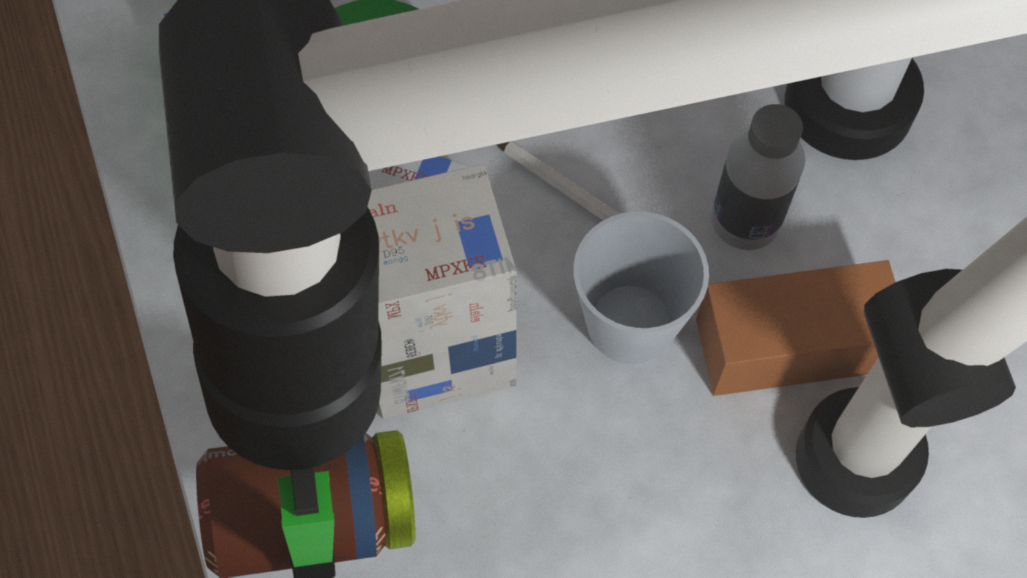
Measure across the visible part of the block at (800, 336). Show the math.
True size ≈ 7.1 cm
Edges: (791, 273), (807, 382)
Apparent size = √((807 − 791)² + (382 − 273)²) = 110 px
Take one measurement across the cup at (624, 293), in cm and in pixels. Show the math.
True size ≈ 8.7 cm
Edges: (590, 337), (679, 223)
Apparent size = √((679 − 590)² + (337 − 223)²) = 145 px
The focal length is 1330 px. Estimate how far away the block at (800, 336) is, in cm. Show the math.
Distance from the camera = focal length × true size ÷ apparent size = 1330 × 7.1 ÷ 110 = 85.8 cm
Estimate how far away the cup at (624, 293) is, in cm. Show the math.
Distance from the camera = focal length × true size ÷ apparent size = 1330 × 8.7 ÷ 145 = 79.8 cm
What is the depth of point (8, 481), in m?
1.749
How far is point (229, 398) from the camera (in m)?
0.494
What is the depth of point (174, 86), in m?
0.376
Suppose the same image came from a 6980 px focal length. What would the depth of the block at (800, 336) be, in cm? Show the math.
Distance from the camera = focal length × true size ÷ apparent size = 6980 × 7.1 ÷ 110 = 450.5 cm
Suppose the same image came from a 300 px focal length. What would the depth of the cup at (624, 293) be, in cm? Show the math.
Distance from the camera = focal length × true size ÷ apparent size = 300 × 8.7 ÷ 145 = 18.0 cm
